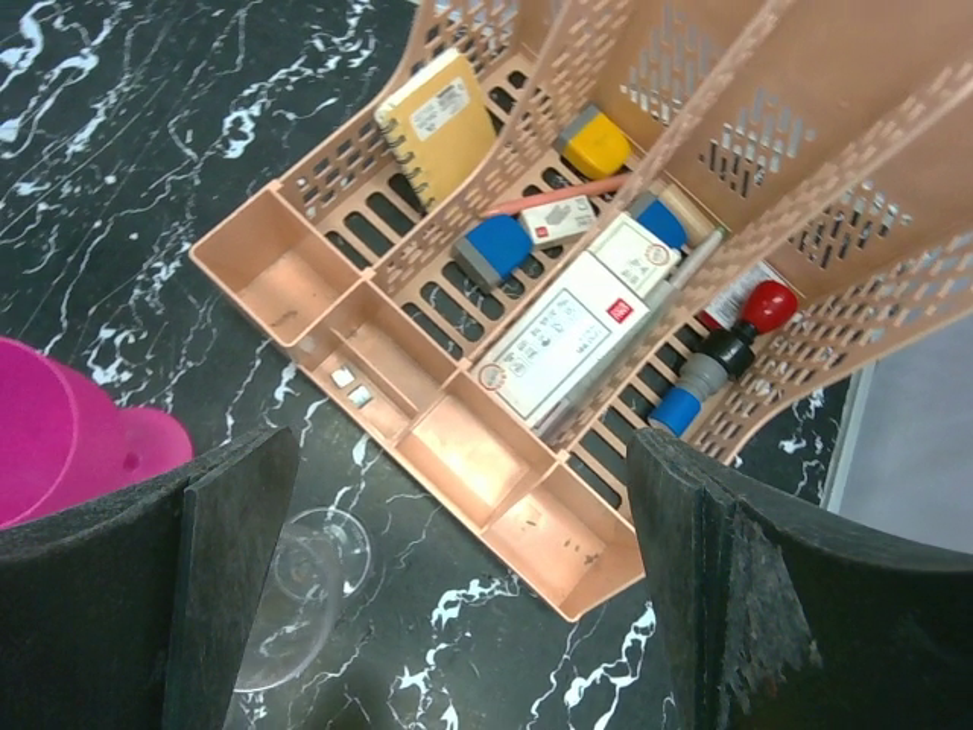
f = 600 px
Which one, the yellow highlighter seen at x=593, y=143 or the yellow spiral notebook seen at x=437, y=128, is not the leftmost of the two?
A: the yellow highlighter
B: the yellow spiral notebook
A
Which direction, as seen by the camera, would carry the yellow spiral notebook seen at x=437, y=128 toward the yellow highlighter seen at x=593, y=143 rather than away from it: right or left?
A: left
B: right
B
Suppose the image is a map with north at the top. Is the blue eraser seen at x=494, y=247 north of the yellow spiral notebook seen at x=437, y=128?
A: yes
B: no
B
